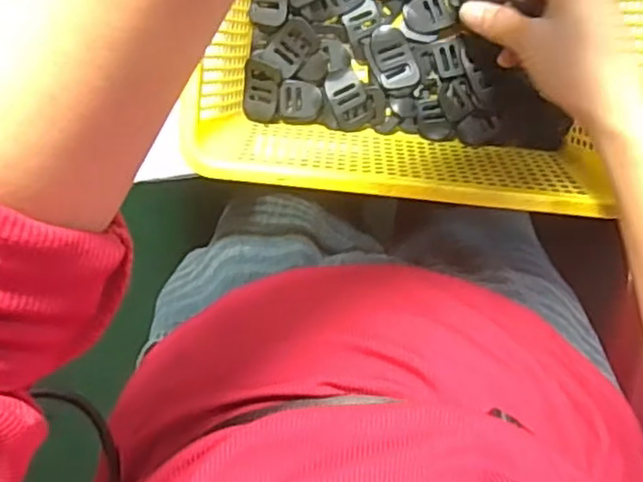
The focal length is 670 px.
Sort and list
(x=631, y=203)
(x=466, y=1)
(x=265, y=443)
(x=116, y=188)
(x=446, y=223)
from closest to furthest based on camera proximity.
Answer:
(x=116, y=188) → (x=265, y=443) → (x=631, y=203) → (x=466, y=1) → (x=446, y=223)

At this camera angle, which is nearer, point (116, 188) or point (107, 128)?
point (107, 128)

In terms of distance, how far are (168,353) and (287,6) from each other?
0.22 metres

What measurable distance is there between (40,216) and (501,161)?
1.057 ft

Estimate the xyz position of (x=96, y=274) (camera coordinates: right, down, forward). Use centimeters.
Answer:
(-6.1, 0.8, 18.8)

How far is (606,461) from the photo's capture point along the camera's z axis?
13.28 inches

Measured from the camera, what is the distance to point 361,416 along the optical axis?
11.33 inches

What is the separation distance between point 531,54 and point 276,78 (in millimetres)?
167

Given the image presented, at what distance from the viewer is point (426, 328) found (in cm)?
33.5

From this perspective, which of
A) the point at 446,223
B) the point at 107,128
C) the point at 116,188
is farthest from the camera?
the point at 446,223

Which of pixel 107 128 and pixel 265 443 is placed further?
pixel 265 443

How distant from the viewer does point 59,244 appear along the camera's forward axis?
169mm

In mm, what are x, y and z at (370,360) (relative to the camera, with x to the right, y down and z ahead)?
(23, 53, 322)

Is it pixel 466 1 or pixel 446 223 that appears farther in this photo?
pixel 446 223

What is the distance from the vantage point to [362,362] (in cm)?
32.2

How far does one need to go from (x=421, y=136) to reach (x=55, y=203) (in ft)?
1.04

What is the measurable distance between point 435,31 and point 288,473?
0.946ft

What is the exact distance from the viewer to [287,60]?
43.1cm

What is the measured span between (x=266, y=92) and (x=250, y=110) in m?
0.02

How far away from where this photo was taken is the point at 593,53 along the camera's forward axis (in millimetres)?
325

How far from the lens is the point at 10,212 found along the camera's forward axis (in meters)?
0.15

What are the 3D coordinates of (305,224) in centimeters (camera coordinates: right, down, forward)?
(-1.1, -1.4, 46.8)

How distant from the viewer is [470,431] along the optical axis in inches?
11.27
